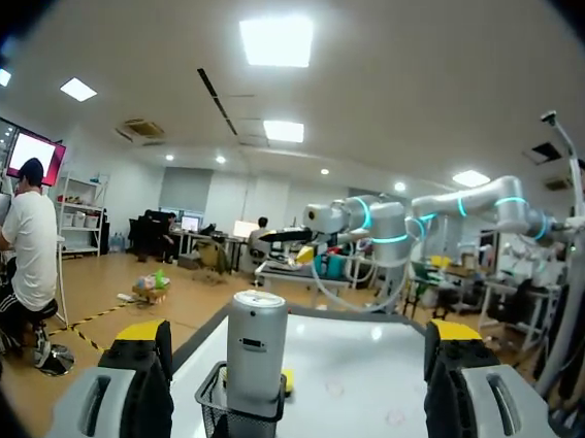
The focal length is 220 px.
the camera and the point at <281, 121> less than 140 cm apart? no
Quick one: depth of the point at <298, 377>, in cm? It's about 31.8 cm away.
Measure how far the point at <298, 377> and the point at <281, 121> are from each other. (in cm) It comes to 316.6 cm.
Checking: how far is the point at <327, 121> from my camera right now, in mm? Estimated at 2798 mm.
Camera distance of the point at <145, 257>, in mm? About 4135 mm from the camera.
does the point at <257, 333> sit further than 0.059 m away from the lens yes
